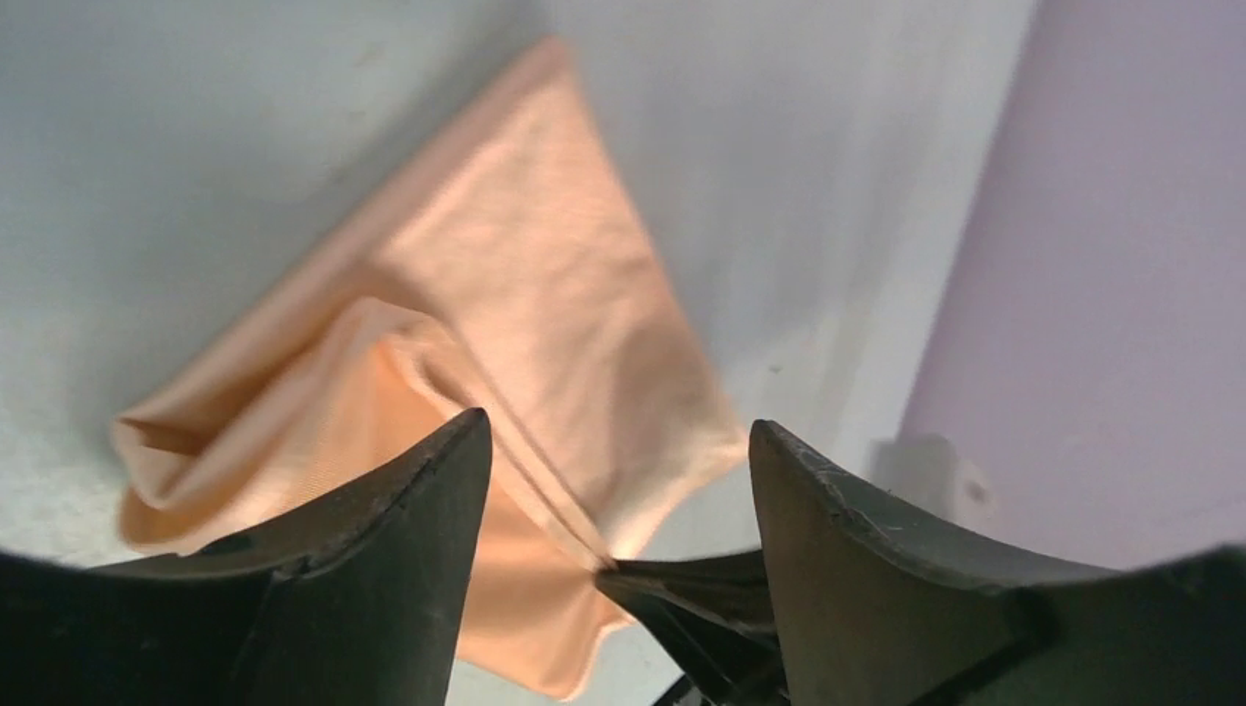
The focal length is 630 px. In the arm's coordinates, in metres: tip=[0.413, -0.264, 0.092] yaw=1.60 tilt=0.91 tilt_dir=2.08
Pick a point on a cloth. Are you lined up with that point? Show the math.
Cloth: pixel (482, 297)
Spot straight below the gripper: (457, 346)
Gap right in the image ≈ 0.015 m
Gap up in the image ≈ 0.009 m
Image right, in the arm's axes = (cos(yaw), sin(yaw)) = (cos(1.60), sin(1.60)) = (-0.029, 1.000)
Image up, in the arm's axes = (-sin(yaw), cos(yaw)) = (-1.000, -0.029)
Move = gap right · image right + gap up · image up = 0.015 · (-0.029, 1.000) + 0.009 · (-1.000, -0.029) = (-0.009, 0.015) m
Goal = tip + move = (0.413, -0.264) + (-0.009, 0.015) = (0.404, -0.249) m
Distance to move = √((-0.009)² + 0.015²) = 0.017 m
Lined up (within 0.02 m)? 0.017 < 0.02, so yes
